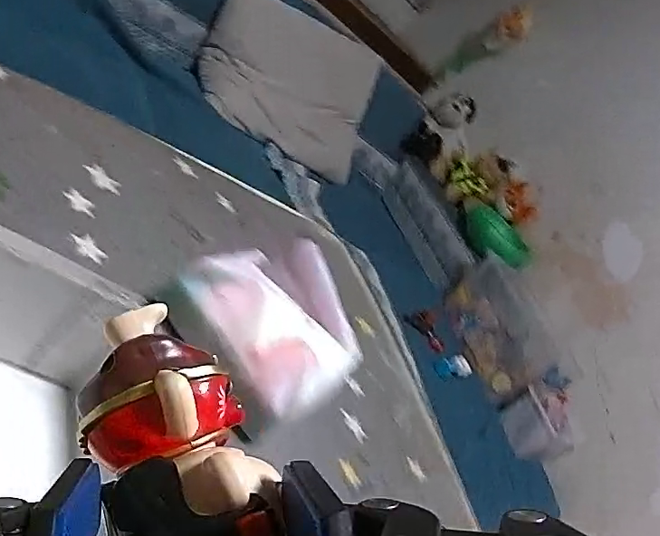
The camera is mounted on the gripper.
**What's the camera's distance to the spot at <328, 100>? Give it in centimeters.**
207 centimetres

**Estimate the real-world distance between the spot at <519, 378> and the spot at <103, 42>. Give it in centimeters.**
146 centimetres

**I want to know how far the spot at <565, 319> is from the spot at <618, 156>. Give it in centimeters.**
60 centimetres

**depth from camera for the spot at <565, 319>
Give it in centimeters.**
214 centimetres

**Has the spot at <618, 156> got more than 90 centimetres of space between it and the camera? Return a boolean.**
True

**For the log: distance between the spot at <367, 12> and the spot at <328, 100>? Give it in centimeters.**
88 centimetres

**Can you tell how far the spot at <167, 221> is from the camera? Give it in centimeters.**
53 centimetres

